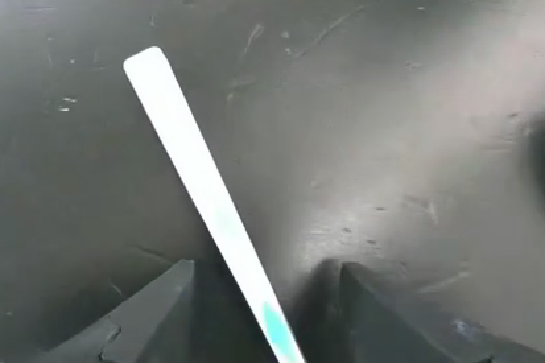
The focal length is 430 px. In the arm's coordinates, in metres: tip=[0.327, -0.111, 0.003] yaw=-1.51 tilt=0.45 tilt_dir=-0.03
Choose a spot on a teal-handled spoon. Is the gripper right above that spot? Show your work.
Teal-handled spoon: at (215, 214)
Spot straight below the gripper: (268, 277)
Offset right in the picture ≈ -0.014 m
Offset up in the picture ≈ 0.017 m
Picture right, in the arm's axes = (cos(yaw), sin(yaw)) = (cos(-1.51), sin(-1.51)) = (0.061, -0.998)
Picture up, in the arm's axes = (-sin(yaw), cos(yaw)) = (0.998, 0.061)
Move = offset right × picture right + offset up × picture up = -0.014 × (0.061, -0.998) + 0.017 × (0.998, 0.061) = (0.016, 0.015) m
Target = tip + move = (0.327, -0.111) + (0.016, 0.015) = (0.343, -0.096) m
Distance to move = √(0.016² + 0.015²) = 0.022 m
Lined up (within 0.02 m)? 0.022 ≥ 0.02, so no
